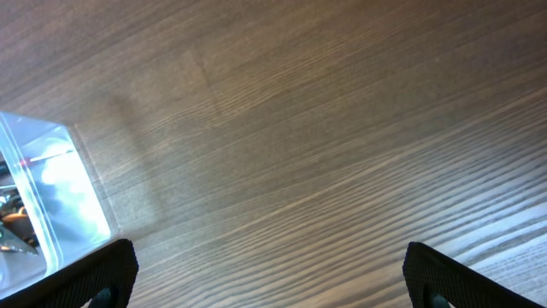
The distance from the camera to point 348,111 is 31.1 cm.
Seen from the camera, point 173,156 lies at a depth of 33.3 cm.
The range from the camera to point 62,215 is 27.5 cm.
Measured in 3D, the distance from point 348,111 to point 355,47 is 7.3 cm.
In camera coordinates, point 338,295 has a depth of 31.0 cm.
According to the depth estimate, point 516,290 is 29.0 cm from the camera.
